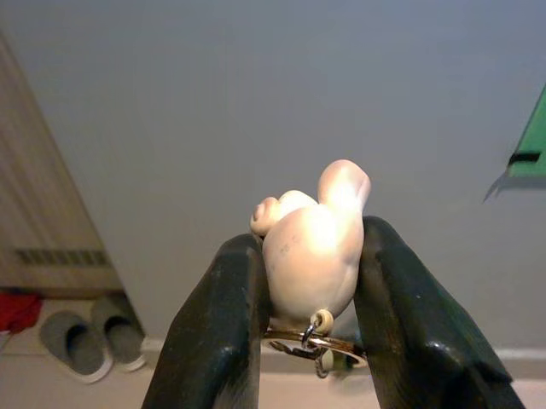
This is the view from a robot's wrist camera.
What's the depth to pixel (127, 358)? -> Approx. 80.9cm
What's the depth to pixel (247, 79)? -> Approx. 43.1cm
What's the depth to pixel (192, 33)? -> Approx. 40.4cm
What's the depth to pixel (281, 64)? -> Approx. 41.9cm
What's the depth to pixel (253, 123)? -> Approx. 46.5cm
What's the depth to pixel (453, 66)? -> Approx. 40.8cm
